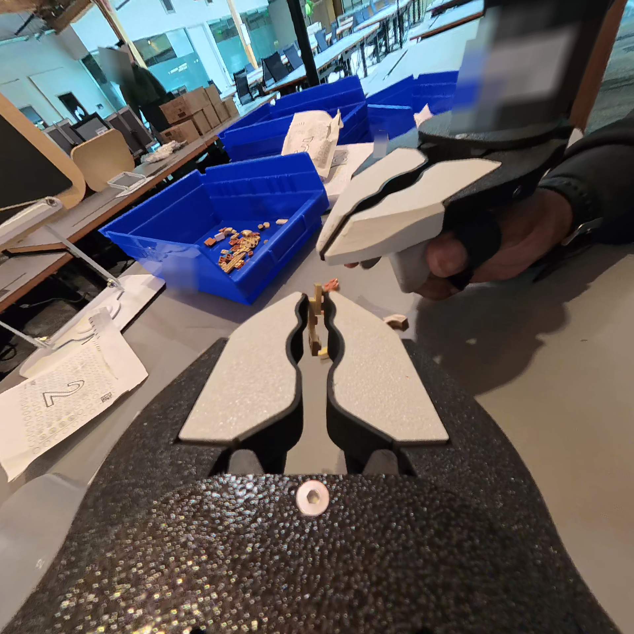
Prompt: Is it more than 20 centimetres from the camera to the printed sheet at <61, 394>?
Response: Yes

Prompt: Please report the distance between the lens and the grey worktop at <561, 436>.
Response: 15.9 centimetres

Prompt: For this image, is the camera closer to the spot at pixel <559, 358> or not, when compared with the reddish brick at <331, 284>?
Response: Yes

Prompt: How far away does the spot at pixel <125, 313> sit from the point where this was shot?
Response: 42.7 centimetres

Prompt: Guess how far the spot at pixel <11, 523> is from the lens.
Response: 19.2 centimetres

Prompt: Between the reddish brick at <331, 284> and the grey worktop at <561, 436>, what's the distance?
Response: 22.9 centimetres

